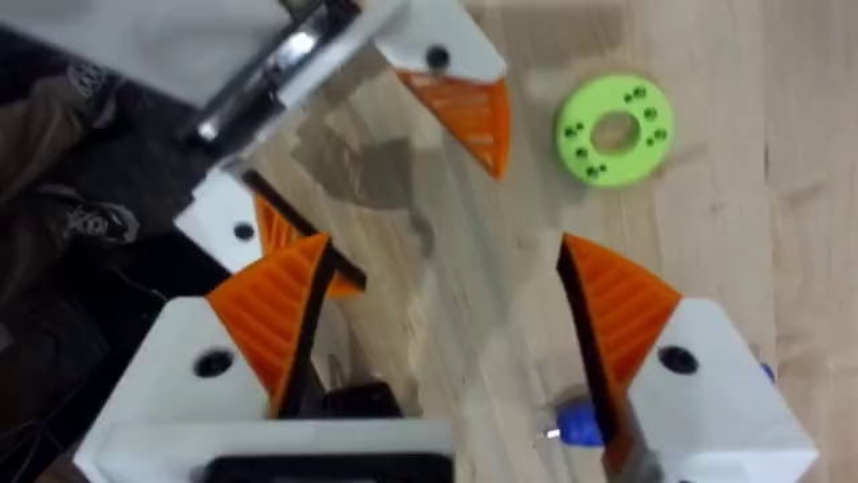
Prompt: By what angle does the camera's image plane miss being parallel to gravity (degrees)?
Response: 66 degrees.

